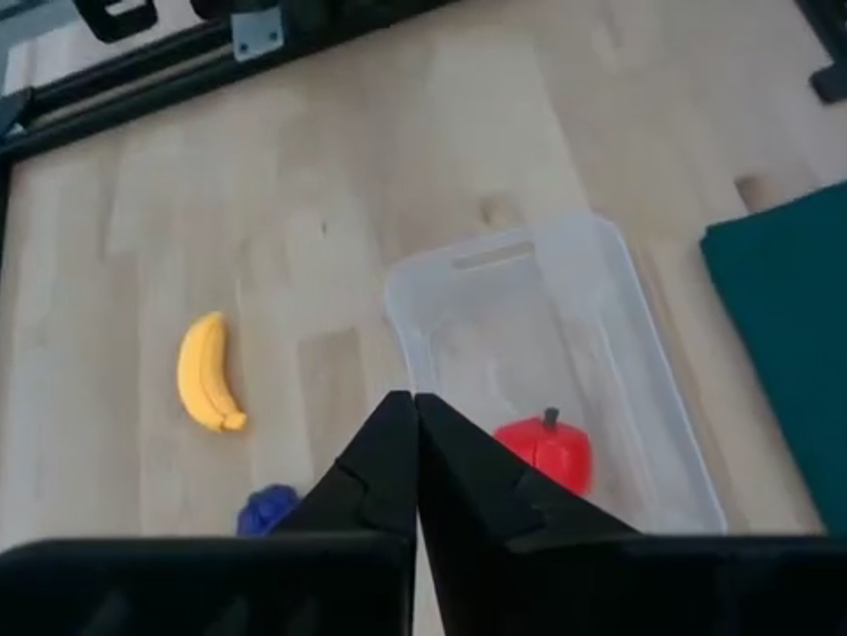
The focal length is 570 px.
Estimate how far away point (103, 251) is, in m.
0.530
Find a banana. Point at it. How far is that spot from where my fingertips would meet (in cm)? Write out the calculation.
Where the fingertips would meet: at (419, 423), depth ≈ 11.0 cm
Banana: at (203, 387), depth ≈ 41.6 cm
Forward = object depth - fingertip depth = 41.6 - 11.0 = 30.6 cm
Right of the fingertips ≈ -12.9 cm
Down from the fingertips ≈ 2.8 cm
Total distance = sqrt(forward^2 + right^2 + down^2) = sqrt(30.6^2 + (-12.9)^2 + 2.8^2) = 33.3 cm
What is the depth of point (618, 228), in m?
0.402
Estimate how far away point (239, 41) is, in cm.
54.5
